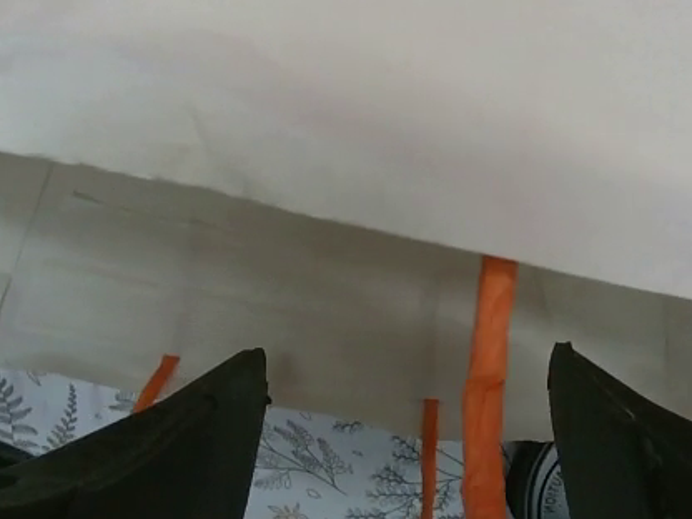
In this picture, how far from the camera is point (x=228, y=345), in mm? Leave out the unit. 223
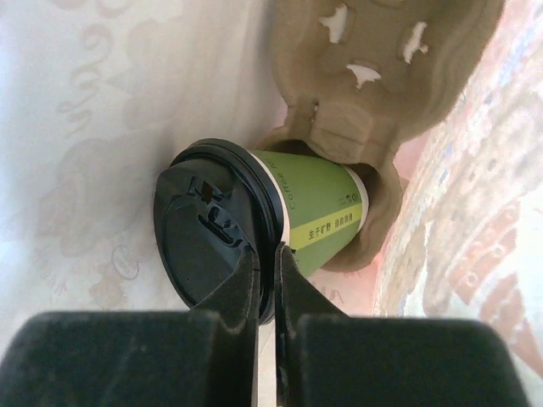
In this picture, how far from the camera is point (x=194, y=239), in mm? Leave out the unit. 163
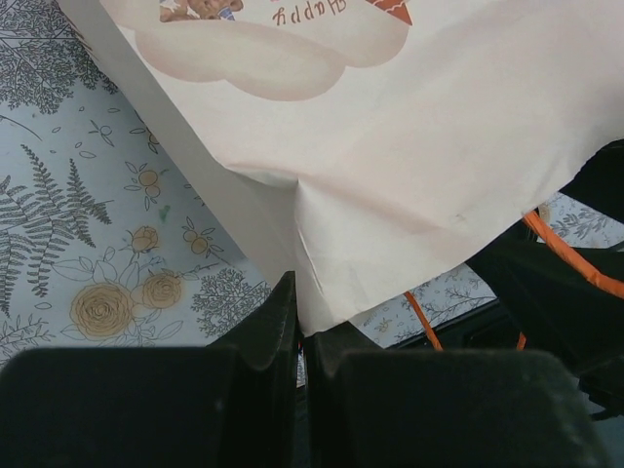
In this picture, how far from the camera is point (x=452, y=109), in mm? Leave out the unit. 124
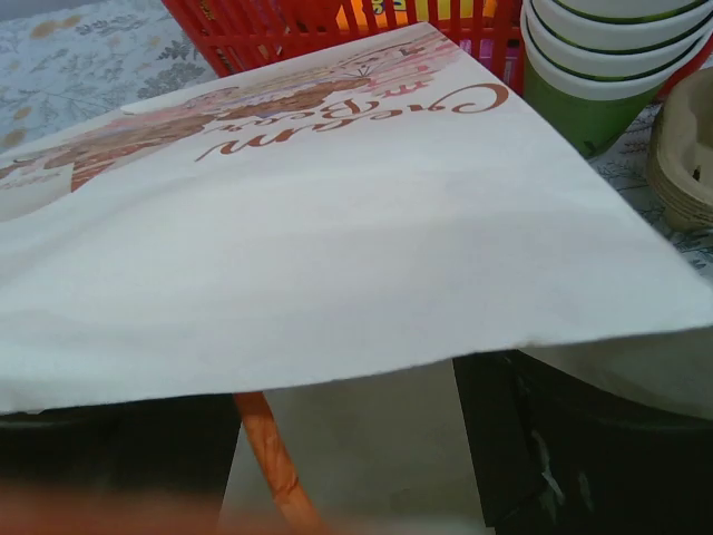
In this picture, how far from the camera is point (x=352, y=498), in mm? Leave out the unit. 239
